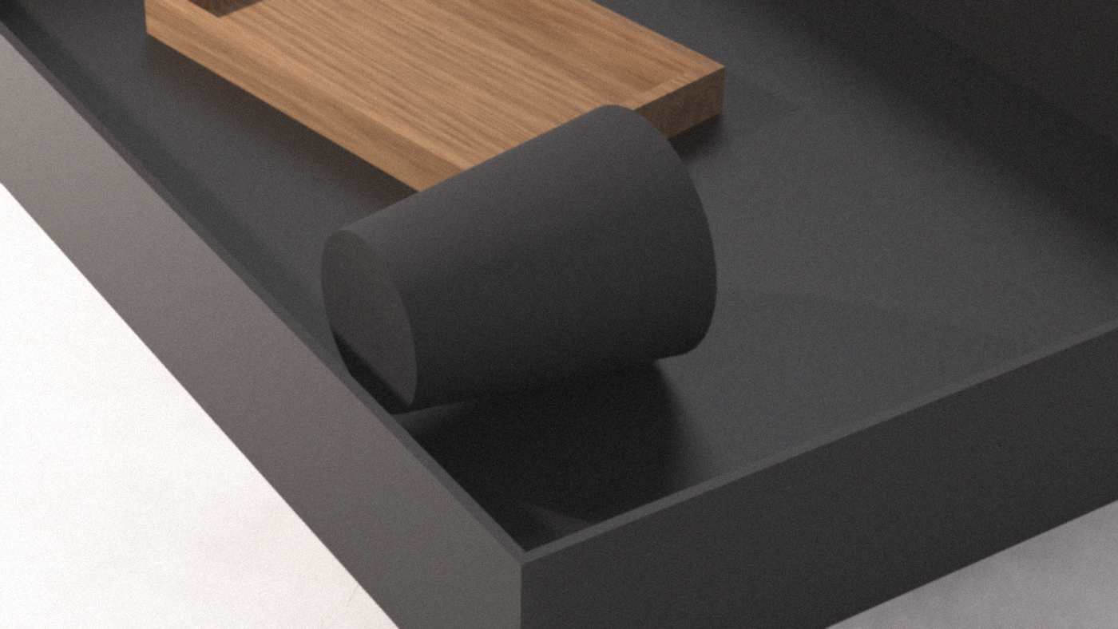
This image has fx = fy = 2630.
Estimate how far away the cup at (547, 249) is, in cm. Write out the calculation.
Physical span: about 13.2 cm
Endpoints: (323, 297), (705, 216)
Span in the image = sqrt((705 - 323)^2 + (297 - 216)^2) = 390 px
Distance = focal length * physical span / span in the image = 2630 * 13.2 / 390 = 89.0 cm
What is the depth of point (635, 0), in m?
1.17
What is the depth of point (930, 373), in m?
0.93
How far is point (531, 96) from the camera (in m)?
1.09
